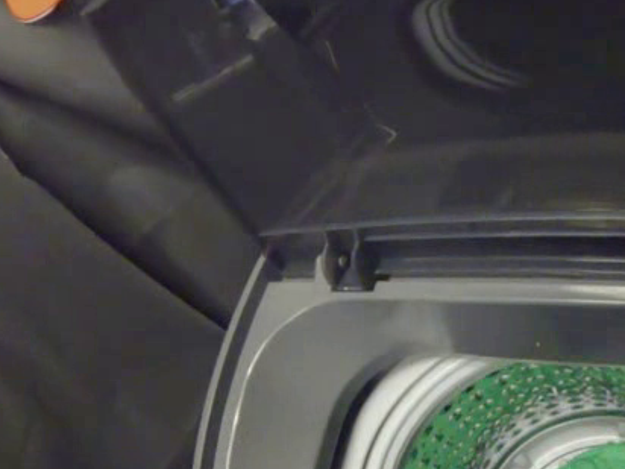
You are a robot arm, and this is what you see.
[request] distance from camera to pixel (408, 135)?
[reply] That's 19.0 centimetres.
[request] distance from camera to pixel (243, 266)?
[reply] That's 98.3 centimetres.
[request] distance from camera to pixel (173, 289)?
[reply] That's 98.2 centimetres.
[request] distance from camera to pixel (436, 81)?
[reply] That's 16.6 centimetres.
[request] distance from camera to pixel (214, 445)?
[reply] That's 23.9 centimetres.
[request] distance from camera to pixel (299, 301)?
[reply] That's 25.2 centimetres.
